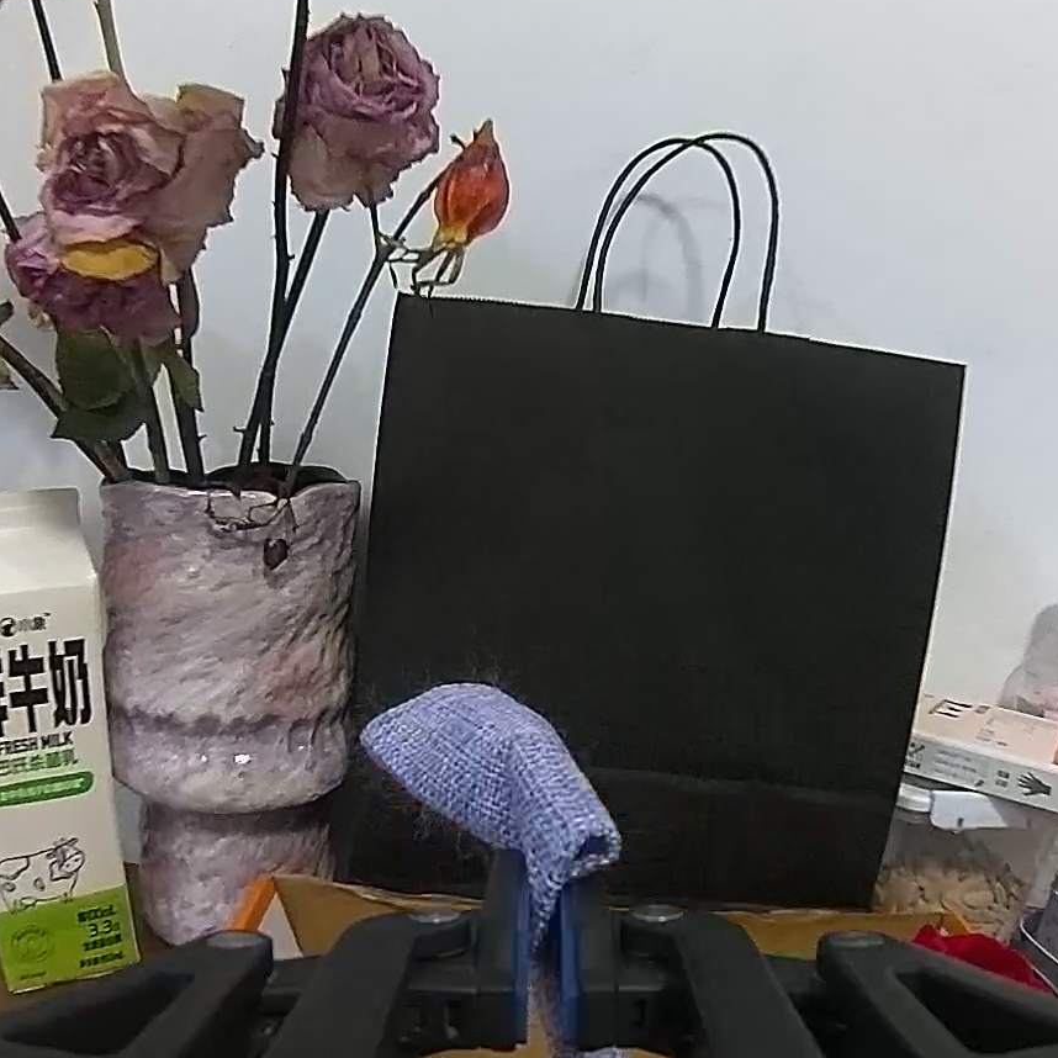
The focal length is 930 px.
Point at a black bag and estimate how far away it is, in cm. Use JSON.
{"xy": [683, 540], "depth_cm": 38.5}
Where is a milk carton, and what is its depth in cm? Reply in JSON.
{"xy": [19, 578], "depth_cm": 34.2}
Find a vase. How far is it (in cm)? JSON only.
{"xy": [225, 590], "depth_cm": 37.0}
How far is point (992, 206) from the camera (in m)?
0.447
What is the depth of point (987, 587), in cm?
50.7
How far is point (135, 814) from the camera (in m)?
0.439
